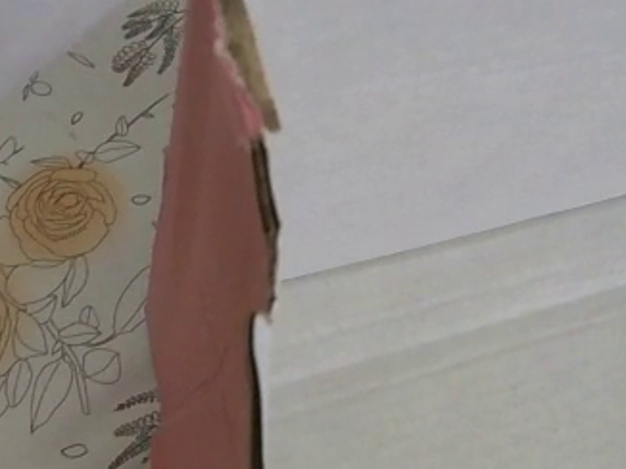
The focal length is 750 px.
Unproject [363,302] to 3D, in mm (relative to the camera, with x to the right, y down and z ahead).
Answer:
(12, 17, 192)

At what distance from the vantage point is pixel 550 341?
7.83 inches

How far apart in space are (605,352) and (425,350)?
49 millimetres

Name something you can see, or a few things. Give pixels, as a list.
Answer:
- paper box (538,70)

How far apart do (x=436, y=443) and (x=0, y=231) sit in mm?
118

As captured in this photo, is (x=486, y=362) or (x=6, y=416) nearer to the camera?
(x=6, y=416)

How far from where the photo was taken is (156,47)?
0.700ft

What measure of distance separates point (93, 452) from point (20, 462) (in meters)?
0.016

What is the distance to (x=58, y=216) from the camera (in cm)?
18.5

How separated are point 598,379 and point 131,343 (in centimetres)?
11.9

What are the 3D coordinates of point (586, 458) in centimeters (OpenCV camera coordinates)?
(6.7, 5.5, 18.7)

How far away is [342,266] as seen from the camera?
19.2 centimetres

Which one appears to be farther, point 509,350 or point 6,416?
point 509,350

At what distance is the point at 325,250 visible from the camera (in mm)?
178

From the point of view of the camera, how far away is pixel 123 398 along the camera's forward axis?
0.169 m

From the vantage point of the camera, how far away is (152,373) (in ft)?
0.565

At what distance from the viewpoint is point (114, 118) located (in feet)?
0.658
